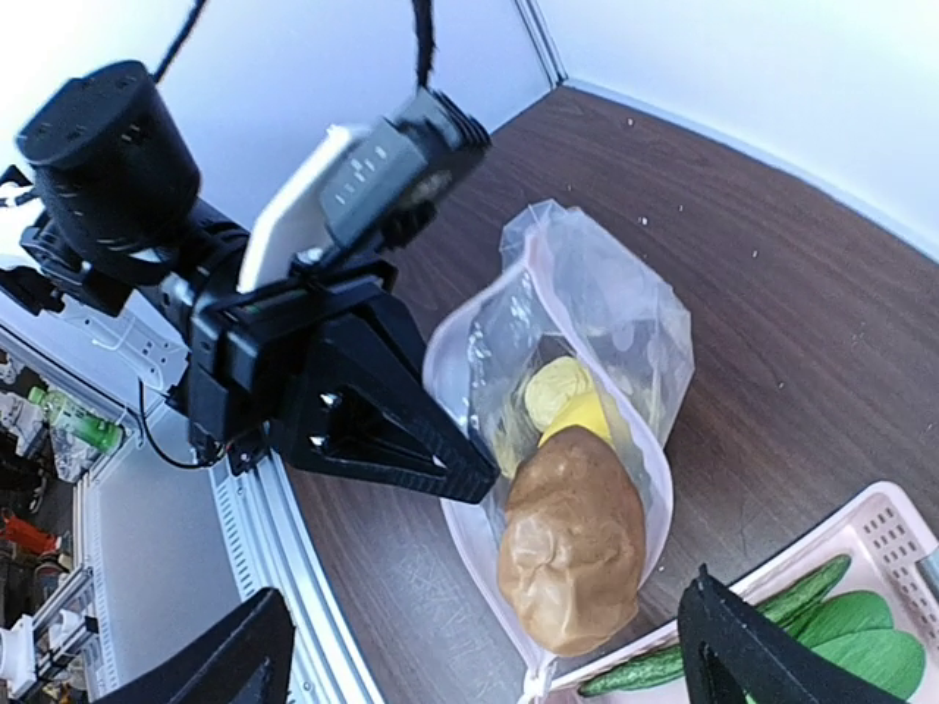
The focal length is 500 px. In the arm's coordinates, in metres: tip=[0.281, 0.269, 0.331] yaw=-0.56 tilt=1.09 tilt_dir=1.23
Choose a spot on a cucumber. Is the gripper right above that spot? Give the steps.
Cucumber: at (656, 668)
Going straight down, the gripper lands at: (561, 629)
Gap right in the picture: about 0.011 m
Gap up in the picture: about -0.024 m
Picture right, in the arm's axes = (cos(yaw), sin(yaw)) = (cos(-0.56), sin(-0.56)) = (0.847, -0.531)
Picture up, in the arm's axes = (-sin(yaw), cos(yaw)) = (0.531, 0.847)
Move = gap right * picture right + gap up * picture up = 0.011 * (0.847, -0.531) + (-0.024) * (0.531, 0.847) = (-0.003, -0.026) m
Target = tip + move = (0.281, 0.269) + (-0.003, -0.026) = (0.278, 0.243) m
Distance to move = sqrt((-0.003)^2 + (-0.026)^2) = 0.026 m
Lined up (within 0.02 m)? 0.026 >= 0.02, so no
